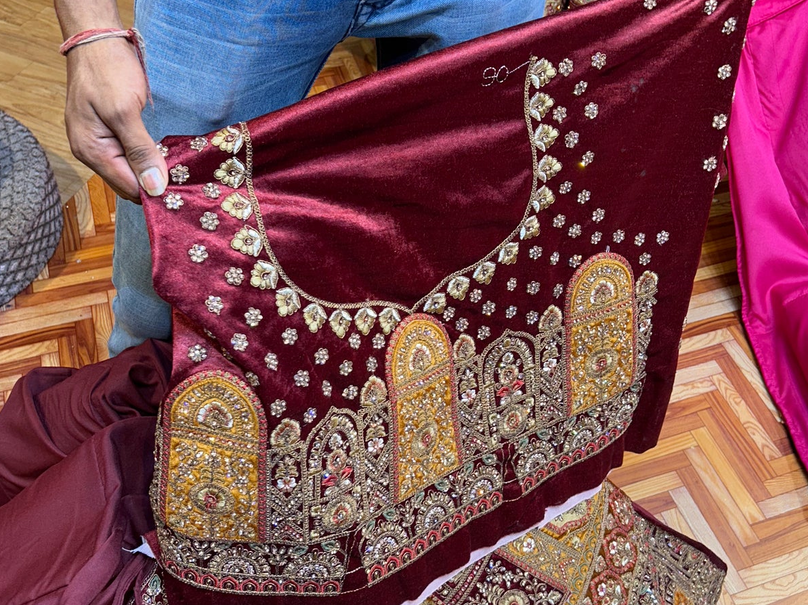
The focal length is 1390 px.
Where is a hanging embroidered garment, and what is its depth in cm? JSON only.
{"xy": [433, 302], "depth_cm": 106.5}
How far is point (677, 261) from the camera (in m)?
1.209
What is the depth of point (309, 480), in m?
1.029
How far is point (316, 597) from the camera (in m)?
1.094
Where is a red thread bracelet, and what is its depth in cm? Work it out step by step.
Location: (108, 34)
Edge pixels: (67, 38), (145, 49)
Apparent span = √((145 − 67)² + (49 − 38)²) = 79 px
Actual span ≈ 5.5 cm
Distance from the camera = focal length × actual span ÷ apparent span = 1390 × 5.5 ÷ 79 = 96.8 cm
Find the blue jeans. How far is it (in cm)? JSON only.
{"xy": [321, 3], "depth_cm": 109.7}
